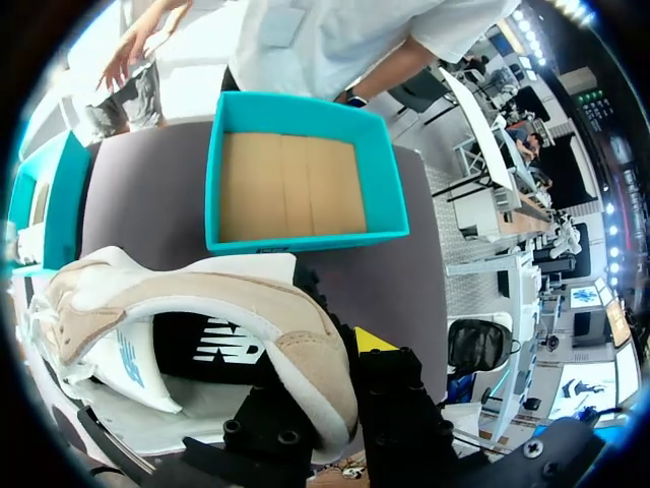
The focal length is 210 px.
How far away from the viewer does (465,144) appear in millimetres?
2250

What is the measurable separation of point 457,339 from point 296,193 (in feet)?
4.102

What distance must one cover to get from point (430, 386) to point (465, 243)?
199.7 centimetres

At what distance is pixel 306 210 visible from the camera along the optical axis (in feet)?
1.547

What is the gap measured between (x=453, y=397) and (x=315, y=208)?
2.244 meters

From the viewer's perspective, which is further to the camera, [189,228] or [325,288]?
[325,288]

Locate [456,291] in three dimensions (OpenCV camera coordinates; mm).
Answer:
(1225, 430, 1969)

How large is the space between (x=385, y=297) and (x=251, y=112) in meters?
0.552

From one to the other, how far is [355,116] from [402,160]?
29.0 centimetres

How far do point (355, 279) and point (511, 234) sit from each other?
2.345m

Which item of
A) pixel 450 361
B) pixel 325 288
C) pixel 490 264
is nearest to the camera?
pixel 325 288

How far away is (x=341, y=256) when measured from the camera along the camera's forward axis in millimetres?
505

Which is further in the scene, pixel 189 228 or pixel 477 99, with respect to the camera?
pixel 477 99

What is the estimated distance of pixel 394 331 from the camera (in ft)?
1.810

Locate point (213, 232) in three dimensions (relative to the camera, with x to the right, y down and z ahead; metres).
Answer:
(-0.189, -0.027, 0.283)

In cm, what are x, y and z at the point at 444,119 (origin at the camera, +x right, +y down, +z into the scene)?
(154.3, -191.6, 243.8)

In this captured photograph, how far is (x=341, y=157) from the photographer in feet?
1.754

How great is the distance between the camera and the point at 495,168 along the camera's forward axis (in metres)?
1.276

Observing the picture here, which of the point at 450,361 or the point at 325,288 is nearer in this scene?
the point at 325,288

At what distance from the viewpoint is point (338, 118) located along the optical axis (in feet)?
1.425

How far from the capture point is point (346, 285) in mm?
502

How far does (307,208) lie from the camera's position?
473 mm

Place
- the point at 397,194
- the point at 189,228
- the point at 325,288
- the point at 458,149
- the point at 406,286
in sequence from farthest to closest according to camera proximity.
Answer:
the point at 458,149, the point at 406,286, the point at 325,288, the point at 397,194, the point at 189,228
